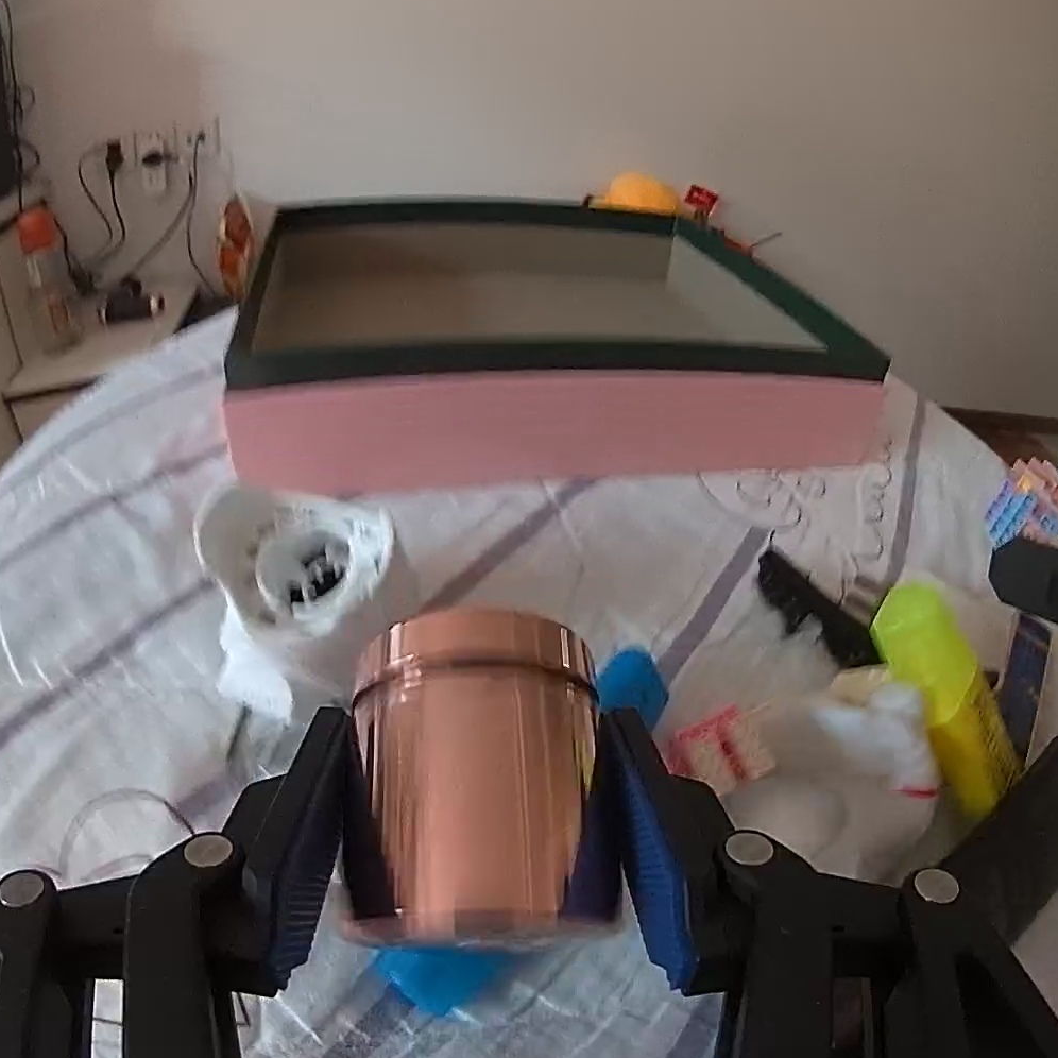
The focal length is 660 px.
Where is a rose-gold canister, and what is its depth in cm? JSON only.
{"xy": [477, 707], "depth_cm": 9.4}
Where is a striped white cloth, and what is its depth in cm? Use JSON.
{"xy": [52, 721], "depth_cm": 15.6}
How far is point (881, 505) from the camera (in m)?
0.257
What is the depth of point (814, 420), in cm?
25.7
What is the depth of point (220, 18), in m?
0.844
